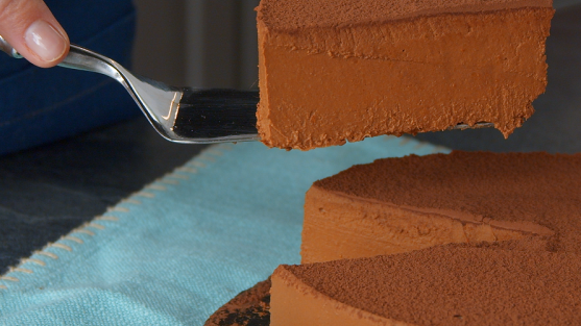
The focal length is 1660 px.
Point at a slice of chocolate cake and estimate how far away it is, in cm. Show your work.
Position in the image: (393, 59)
Opposite edges: (261, 64), (543, 51)
Size in pixels = sqrt((543 - 261)^2 + (64 - 51)^2) = 282 px
True size ≈ 10.1 cm
Distance from the camera = focal length * true size / size in pixels = 1660 * 10.1 / 282 = 59.5 cm
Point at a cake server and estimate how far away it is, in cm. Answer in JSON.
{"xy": [162, 99], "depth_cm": 63.8}
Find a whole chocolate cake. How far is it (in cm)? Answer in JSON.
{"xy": [537, 310], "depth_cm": 53.2}
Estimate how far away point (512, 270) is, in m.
0.558
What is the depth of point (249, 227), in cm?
71.2
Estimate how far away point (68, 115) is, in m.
0.809
